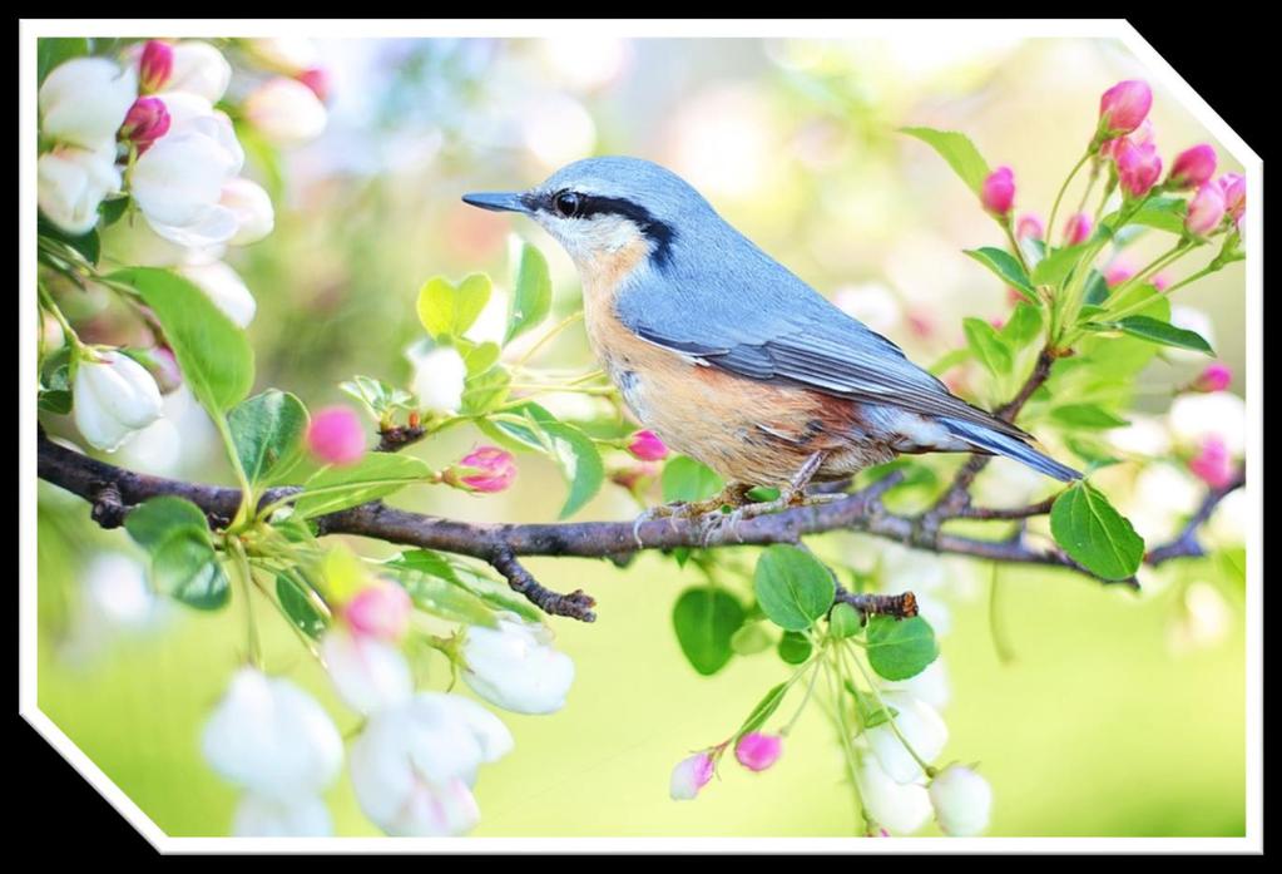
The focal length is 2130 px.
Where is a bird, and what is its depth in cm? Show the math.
Position in the image: (740, 340)
Edge pixels: (463, 197), (1073, 479)
Apparent size = sqrt((1073 - 463)**2 + (479 - 197)**2) = 672 px
Real size ~ 14.2 cm
Depth = focal length * real size / apparent size = 2130 * 14.2 / 672 = 45.0 cm
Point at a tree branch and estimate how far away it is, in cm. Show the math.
Position in the image: (587, 538)
Edge pixels: (39, 467), (1196, 547)
Apparent size = sqrt((1196 - 39)**2 + (547 - 467)**2) = 1160 px
Real size ~ 24.6 cm
Depth = focal length * real size / apparent size = 2130 * 24.6 / 1160 = 45.2 cm
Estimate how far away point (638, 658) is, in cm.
50.0
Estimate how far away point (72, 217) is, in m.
0.435
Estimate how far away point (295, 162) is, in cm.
48.5
